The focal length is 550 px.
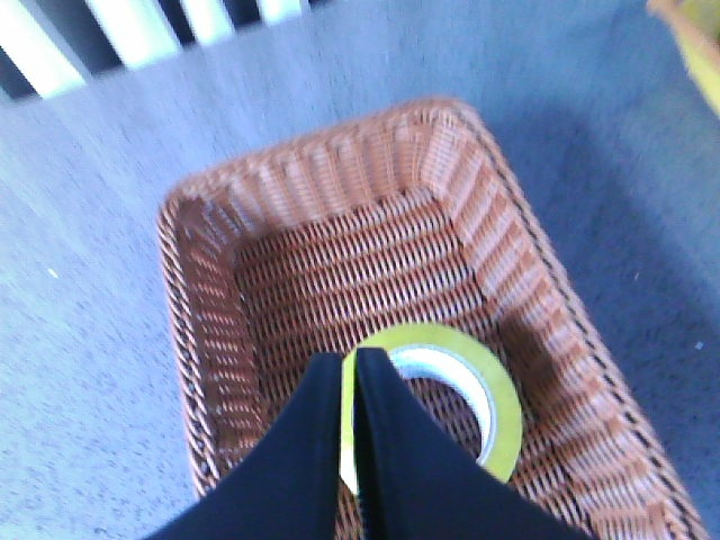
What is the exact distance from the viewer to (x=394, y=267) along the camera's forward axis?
1.369 ft

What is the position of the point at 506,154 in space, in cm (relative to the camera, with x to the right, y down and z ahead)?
(12.4, -7.7, 47.1)

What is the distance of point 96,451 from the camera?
39.2cm

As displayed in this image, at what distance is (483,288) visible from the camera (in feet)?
1.287

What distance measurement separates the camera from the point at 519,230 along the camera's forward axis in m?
0.353

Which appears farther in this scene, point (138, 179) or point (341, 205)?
point (138, 179)

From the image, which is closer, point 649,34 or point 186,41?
point 649,34

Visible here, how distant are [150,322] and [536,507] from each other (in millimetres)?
414

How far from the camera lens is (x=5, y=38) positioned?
19.80 inches

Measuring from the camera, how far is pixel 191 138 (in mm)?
511

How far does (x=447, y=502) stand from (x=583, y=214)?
1.346 feet

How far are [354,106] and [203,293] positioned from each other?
232mm

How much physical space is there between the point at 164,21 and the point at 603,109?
41.3 centimetres

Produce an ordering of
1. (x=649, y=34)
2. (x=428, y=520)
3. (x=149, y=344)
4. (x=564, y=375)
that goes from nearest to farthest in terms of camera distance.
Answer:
(x=428, y=520) → (x=564, y=375) → (x=149, y=344) → (x=649, y=34)

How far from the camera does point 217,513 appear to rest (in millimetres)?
62

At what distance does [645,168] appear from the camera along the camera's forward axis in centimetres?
44.6

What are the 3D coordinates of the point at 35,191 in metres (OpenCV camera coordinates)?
(-0.293, -0.048, 0.502)

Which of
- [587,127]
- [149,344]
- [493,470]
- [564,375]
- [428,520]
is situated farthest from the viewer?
[587,127]

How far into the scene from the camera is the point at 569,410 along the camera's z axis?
1.076 ft

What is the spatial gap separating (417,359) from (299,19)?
393 mm

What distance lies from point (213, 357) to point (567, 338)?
0.726 ft

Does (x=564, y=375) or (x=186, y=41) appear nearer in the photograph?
(x=564, y=375)

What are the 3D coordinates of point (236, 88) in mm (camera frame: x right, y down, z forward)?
(-120, -152, 535)
